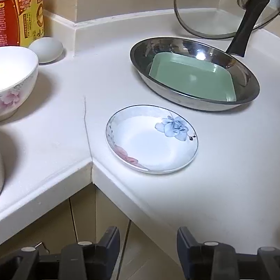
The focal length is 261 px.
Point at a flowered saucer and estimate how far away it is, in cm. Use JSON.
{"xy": [151, 138], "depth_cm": 30.6}
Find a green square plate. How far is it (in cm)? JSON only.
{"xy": [192, 77], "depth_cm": 41.4}
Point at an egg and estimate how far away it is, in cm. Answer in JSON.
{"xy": [46, 50], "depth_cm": 36.4}
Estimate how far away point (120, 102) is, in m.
0.34
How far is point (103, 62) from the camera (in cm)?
40.8
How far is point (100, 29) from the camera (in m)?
0.41
